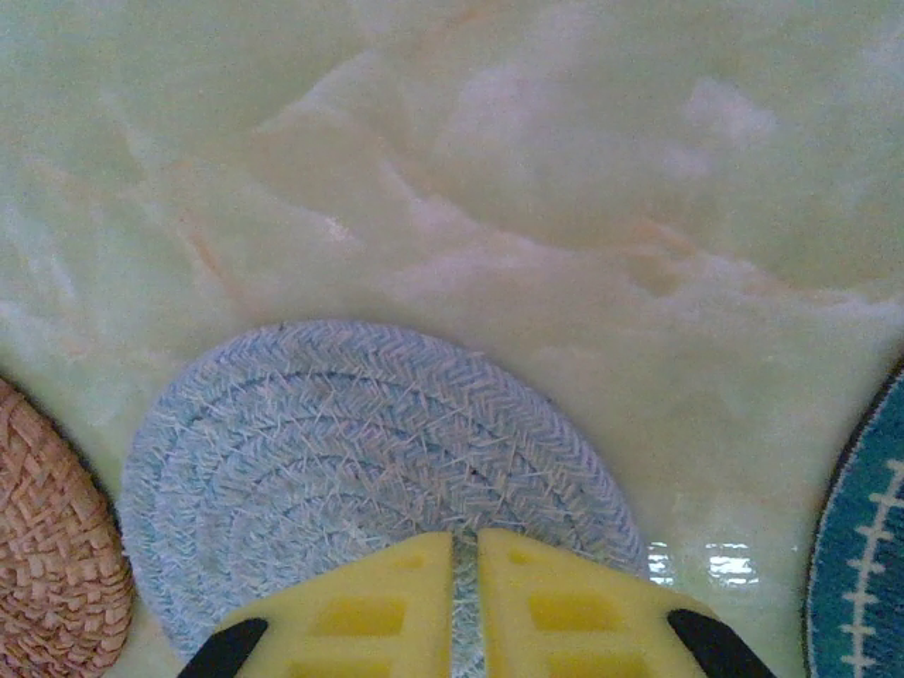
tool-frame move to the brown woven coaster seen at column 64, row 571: left by 3.7 inches, then down by 1.2 inches, then forward by 0.9 inches
